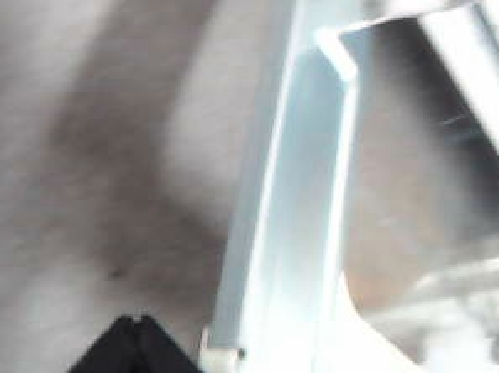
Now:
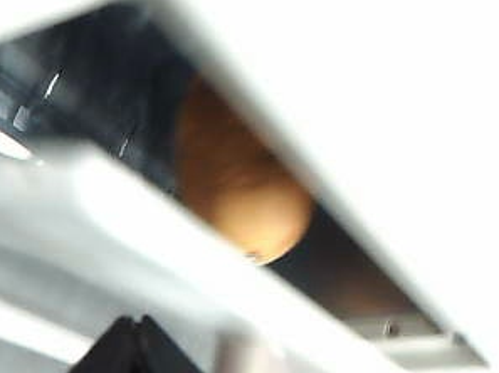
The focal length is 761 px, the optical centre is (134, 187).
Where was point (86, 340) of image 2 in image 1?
out of view
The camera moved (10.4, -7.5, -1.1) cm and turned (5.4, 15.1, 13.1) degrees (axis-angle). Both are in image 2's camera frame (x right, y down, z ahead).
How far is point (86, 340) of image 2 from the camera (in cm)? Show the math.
In image 1: out of view, so can't triangulate
Estimated depth ≈ 36.1 cm
